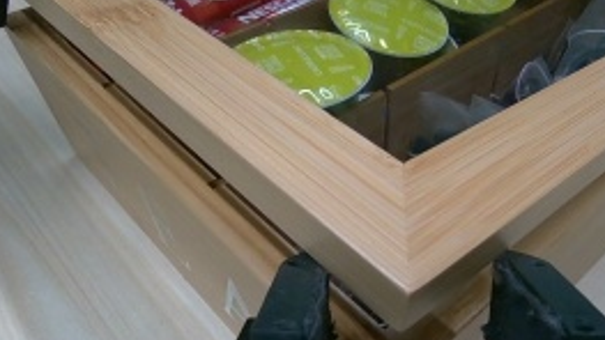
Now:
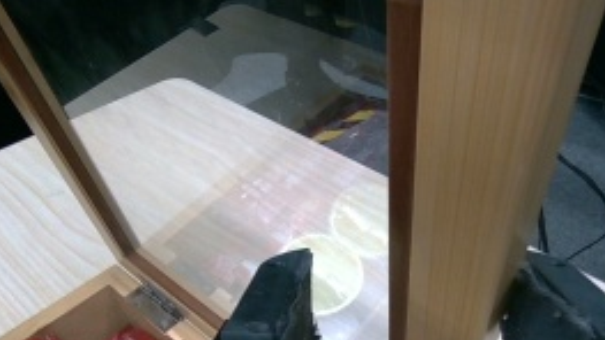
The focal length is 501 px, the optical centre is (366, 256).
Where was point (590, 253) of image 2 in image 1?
out of view
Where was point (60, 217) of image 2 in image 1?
out of view
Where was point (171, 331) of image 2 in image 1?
out of view
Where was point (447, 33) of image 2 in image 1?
out of view
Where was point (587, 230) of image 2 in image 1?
out of view
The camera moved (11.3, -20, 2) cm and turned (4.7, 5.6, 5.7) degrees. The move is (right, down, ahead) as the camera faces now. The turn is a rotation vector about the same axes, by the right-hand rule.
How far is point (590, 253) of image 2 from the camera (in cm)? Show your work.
Same point in image 1: out of view, so can't triangulate
Estimated depth ~ 133.1 cm
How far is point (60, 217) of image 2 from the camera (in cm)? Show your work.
Same point in image 1: out of view, so can't triangulate
Estimated depth ~ 44.0 cm
